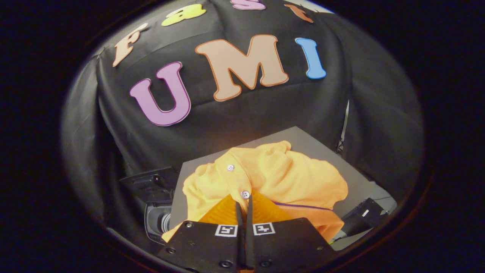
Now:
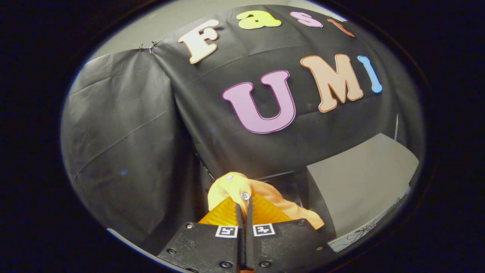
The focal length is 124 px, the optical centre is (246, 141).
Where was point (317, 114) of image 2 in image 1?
[217, 103]
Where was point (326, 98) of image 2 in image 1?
[223, 85]
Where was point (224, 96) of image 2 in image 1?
[131, 93]
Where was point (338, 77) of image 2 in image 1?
[248, 61]
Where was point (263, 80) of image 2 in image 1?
[158, 75]
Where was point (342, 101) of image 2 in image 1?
[251, 87]
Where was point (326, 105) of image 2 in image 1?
[224, 92]
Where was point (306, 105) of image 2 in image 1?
[203, 95]
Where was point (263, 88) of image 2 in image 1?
[159, 82]
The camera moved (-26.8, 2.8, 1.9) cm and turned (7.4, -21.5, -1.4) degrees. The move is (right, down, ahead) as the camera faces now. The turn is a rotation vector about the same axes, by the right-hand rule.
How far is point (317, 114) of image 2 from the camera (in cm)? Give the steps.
Match in image 1: (217, 103)
Lens distortion: too large to triangulate
Estimated depth ≈ 50.2 cm
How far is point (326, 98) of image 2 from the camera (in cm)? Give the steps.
Match in image 1: (223, 85)
Lens distortion: too large to triangulate
Estimated depth ≈ 45.0 cm
